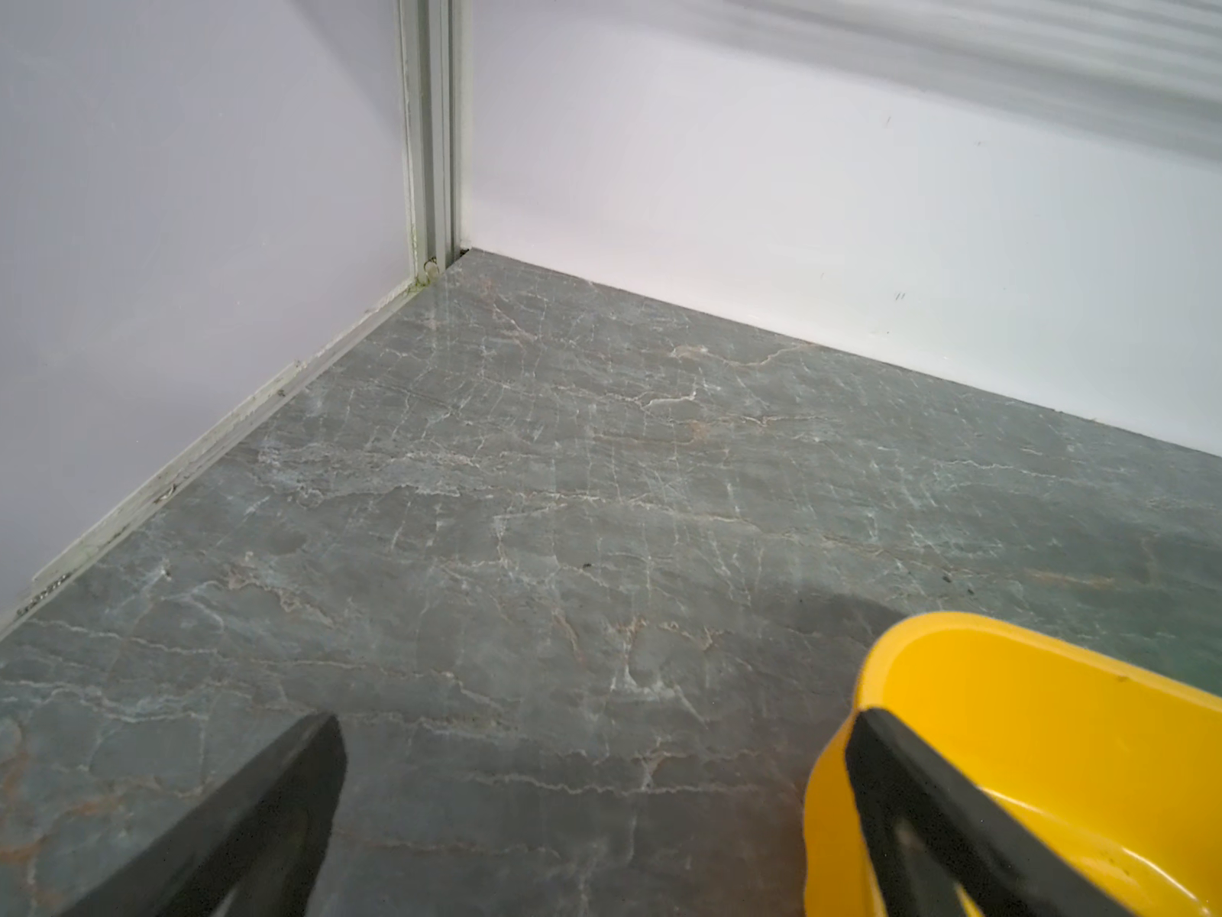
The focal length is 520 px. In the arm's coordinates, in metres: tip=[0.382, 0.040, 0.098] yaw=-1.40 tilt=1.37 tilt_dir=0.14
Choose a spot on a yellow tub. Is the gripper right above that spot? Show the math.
Yellow tub: at (1081, 698)
Going straight down, the gripper lands at: (533, 893)
Error right in the picture ≈ 0.160 m
Error up in the picture ≈ 0.035 m
Picture right, in the arm's axes = (cos(yaw), sin(yaw)) = (cos(-1.40), sin(-1.40)) = (0.170, -0.985)
Picture up, in the arm's axes = (-sin(yaw), cos(yaw)) = (0.985, 0.170)
Move = error right * picture right + error up * picture up = 0.160 * (0.170, -0.985) + 0.035 * (0.985, 0.170) = (0.062, -0.152) m
Target = tip + move = (0.382, 0.040) + (0.062, -0.152) = (0.444, -0.112) m
Length of the move = sqrt(0.062^2 + (-0.152)^2) = 0.164 m
Lined up (within 0.02 m)? 0.164 >= 0.02, so no
